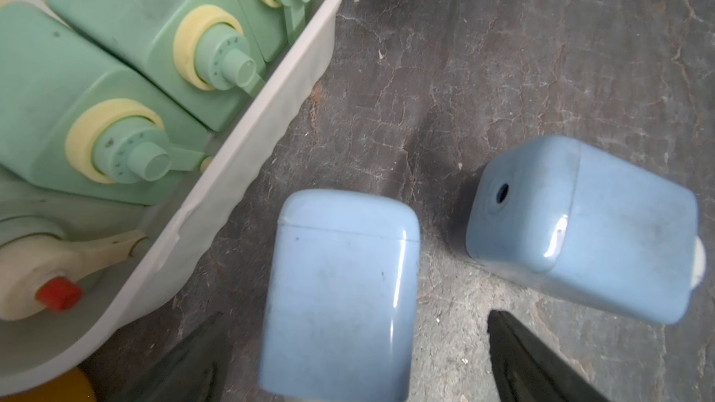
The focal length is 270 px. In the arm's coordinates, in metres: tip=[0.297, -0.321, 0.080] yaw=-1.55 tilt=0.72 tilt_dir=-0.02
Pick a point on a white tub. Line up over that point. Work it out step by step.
White tub: at (35, 357)
Where the gripper would land: (355, 329)
Gap right in the image: about -0.114 m
Gap up in the image: about -0.009 m
Image right, in the arm's axes = (cos(yaw), sin(yaw)) = (cos(-1.55), sin(-1.55)) = (0.021, -1.000)
Image up, in the arm's axes = (-sin(yaw), cos(yaw)) = (1.000, 0.021)
Move = gap right * image right + gap up * image up = -0.114 * (0.021, -1.000) + (-0.009) * (1.000, 0.021) = (-0.011, 0.114) m
New position = tip + move = (0.297, -0.321) + (-0.011, 0.114) = (0.286, -0.207) m
Length of the move = sqrt((-0.011)^2 + 0.114^2) = 0.115 m
Lined up to begin with (within 0.02 m)? 0.115 >= 0.02, so no
